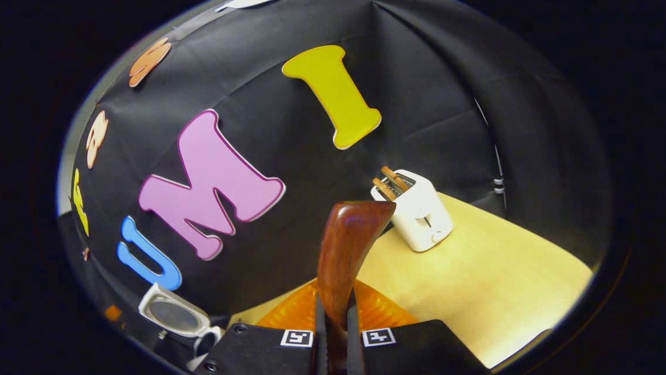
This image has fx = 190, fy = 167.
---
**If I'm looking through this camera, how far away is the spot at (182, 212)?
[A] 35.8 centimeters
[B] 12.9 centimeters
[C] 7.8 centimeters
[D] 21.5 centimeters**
[A] 35.8 centimeters

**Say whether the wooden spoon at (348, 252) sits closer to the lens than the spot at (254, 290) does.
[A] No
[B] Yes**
[B] Yes

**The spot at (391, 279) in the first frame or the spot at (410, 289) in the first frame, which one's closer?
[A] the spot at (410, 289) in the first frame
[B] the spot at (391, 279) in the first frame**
[A] the spot at (410, 289) in the first frame

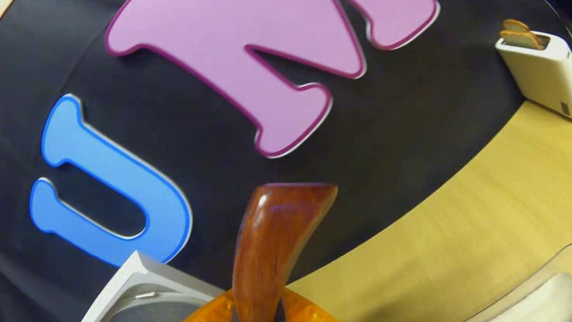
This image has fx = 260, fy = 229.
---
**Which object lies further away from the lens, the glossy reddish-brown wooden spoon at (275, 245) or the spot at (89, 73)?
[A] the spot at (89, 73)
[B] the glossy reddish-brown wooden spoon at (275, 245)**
[A] the spot at (89, 73)

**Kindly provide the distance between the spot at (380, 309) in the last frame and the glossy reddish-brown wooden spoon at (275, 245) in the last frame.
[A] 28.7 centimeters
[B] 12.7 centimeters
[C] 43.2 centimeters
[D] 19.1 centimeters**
[C] 43.2 centimeters

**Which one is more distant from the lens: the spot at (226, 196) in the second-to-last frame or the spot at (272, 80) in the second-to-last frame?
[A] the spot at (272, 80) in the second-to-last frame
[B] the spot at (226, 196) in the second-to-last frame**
[B] the spot at (226, 196) in the second-to-last frame

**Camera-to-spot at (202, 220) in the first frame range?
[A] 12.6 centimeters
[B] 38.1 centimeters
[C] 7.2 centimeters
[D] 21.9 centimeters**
[B] 38.1 centimeters

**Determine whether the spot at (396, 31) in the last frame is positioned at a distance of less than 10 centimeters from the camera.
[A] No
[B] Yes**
[A] No

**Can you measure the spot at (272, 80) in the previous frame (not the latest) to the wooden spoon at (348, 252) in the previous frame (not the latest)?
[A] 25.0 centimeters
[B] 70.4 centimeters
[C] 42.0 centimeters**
[C] 42.0 centimeters

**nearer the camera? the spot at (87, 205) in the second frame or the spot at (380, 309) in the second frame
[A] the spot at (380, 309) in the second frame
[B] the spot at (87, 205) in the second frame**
[B] the spot at (87, 205) in the second frame

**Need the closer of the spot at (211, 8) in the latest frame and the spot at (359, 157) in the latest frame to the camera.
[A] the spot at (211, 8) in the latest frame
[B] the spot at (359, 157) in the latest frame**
[A] the spot at (211, 8) in the latest frame

